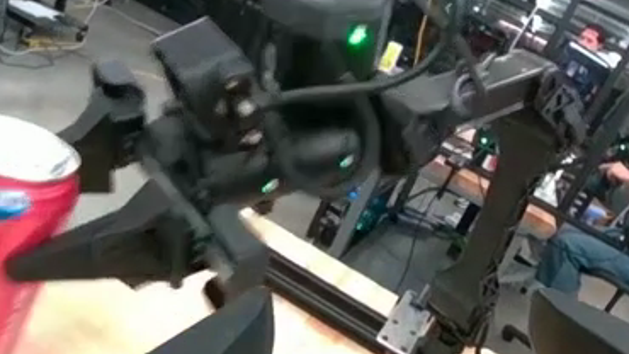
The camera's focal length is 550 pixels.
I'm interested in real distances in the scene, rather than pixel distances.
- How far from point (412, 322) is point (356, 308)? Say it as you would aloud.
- Eight centimetres.
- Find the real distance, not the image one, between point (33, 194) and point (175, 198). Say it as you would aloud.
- Six centimetres.
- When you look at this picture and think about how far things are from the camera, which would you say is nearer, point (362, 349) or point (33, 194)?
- Point (33, 194).
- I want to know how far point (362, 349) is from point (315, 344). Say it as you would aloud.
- Eight centimetres.
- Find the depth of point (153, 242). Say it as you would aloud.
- Twenty-six centimetres.
